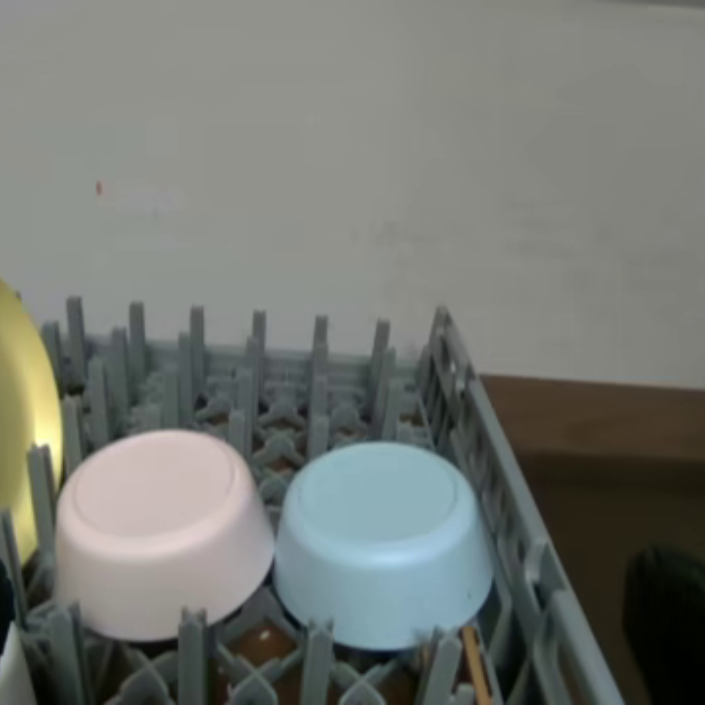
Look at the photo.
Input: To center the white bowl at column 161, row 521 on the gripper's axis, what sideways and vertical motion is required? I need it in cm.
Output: left by 6.9 / down by 13.1
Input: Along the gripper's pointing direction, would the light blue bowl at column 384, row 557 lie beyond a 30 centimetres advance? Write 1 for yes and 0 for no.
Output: 0
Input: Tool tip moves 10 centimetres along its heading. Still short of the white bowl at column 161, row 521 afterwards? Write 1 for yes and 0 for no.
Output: 1
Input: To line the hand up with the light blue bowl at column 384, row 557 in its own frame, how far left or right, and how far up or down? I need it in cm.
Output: right by 3.5 / down by 13.7
